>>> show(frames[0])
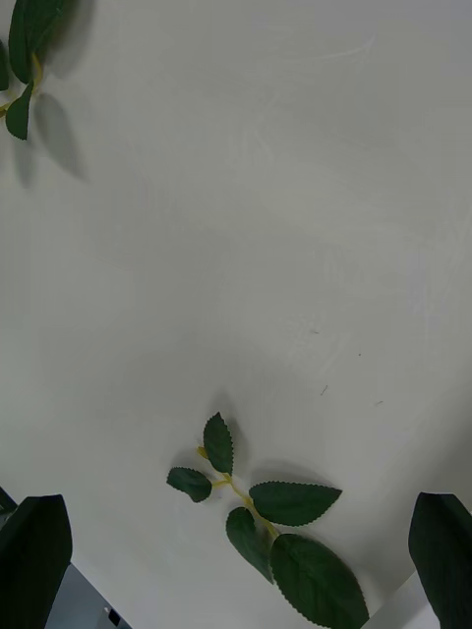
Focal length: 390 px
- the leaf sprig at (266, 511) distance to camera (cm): 24
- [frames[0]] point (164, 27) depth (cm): 22
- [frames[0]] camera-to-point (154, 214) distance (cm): 25
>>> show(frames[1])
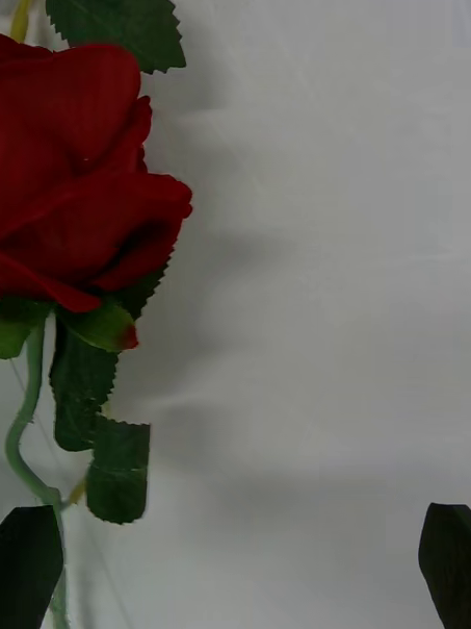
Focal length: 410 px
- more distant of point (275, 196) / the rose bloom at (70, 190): point (275, 196)
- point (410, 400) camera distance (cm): 16
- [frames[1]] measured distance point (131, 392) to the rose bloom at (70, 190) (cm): 9
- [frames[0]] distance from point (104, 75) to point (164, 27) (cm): 5
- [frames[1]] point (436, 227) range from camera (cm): 14
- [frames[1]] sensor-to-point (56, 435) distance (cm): 15
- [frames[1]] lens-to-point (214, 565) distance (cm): 19
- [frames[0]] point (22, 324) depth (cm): 35
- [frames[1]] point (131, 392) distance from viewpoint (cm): 16
